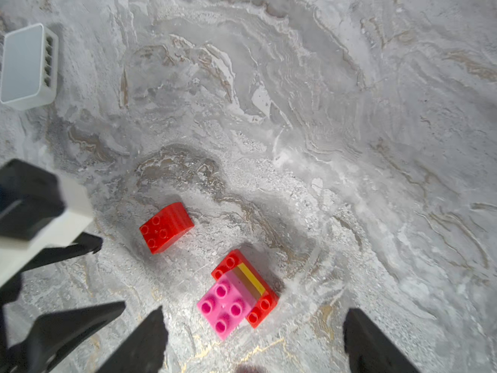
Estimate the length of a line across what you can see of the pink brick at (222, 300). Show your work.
True size ≈ 3.1 cm
Edge pixels: (210, 289), (241, 319)
Apparent size = √((241 - 210)² + (319 - 289)²) = 43 px
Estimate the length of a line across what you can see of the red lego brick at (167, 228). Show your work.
True size ≈ 3.4 cm
Edge pixels: (155, 214), (176, 240)
Apparent size = √((176 - 155)² + (240 - 214)²) = 33 px
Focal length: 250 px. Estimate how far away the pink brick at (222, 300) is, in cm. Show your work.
Depth = focal length × true size / apparent size = 250 × 3.1 / 43 = 18.0 cm
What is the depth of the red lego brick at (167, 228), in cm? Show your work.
Depth = focal length × true size / apparent size = 250 × 3.4 / 33 = 25.8 cm
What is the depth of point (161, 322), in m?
0.094
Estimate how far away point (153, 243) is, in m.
0.266
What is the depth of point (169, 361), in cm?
26.5
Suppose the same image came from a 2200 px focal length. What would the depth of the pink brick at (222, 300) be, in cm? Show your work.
Depth = focal length × true size / apparent size = 2200 × 3.1 / 43 = 158.6 cm
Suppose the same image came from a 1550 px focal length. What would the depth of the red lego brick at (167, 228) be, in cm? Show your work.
Depth = focal length × true size / apparent size = 1550 × 3.4 / 33 = 159.7 cm
